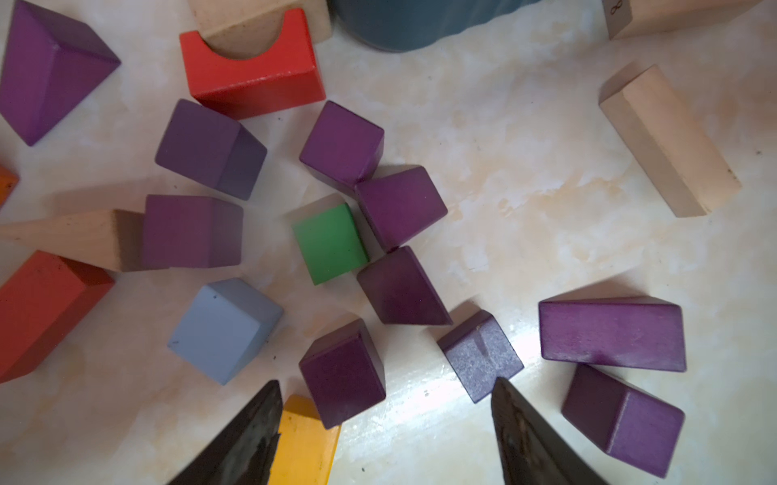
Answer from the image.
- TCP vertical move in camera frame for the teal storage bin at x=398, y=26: Up
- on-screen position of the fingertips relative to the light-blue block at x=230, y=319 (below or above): Below
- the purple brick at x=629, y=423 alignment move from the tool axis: 110 millimeters right; 36 millimeters down
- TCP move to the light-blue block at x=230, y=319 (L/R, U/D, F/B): 65 millimeters left; 6 millimeters up; 26 millimeters forward
